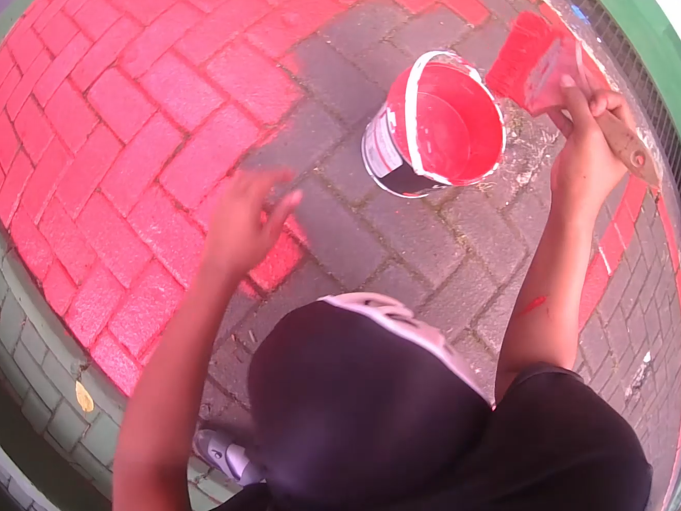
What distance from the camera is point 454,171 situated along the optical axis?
1.630 ft

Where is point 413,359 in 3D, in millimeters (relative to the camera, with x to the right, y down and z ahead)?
(43, 60, 175)

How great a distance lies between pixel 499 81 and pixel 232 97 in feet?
1.499

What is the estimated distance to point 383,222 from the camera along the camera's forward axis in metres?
0.562

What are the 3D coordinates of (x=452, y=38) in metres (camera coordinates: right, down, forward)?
(0.262, -0.487, 0.562)

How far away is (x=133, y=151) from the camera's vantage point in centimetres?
50.3

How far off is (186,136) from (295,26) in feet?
1.026

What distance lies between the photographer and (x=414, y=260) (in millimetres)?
570

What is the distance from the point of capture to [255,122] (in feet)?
1.720

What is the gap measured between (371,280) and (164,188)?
42.3 cm

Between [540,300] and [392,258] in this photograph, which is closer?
[540,300]

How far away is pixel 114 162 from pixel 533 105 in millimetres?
692

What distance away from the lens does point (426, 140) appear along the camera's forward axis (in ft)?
1.594

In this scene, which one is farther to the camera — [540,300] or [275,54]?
[275,54]

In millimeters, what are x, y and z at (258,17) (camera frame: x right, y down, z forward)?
(-159, -493, 503)

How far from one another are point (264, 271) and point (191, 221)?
0.536ft

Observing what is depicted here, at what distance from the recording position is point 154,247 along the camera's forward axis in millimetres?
530

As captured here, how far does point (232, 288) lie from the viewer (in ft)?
1.053

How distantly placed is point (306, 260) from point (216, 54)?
0.451 m

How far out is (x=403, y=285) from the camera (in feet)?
1.870
